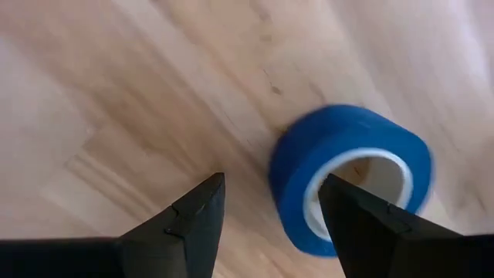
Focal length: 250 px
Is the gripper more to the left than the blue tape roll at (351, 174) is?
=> yes
